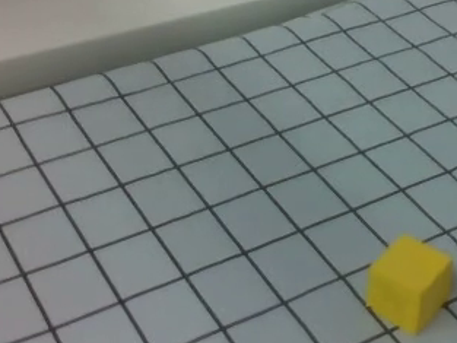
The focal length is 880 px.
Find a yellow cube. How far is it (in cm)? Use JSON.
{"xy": [409, 279], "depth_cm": 45.5}
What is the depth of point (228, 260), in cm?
51.3
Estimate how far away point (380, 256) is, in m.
0.475
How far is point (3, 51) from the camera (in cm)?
71.8
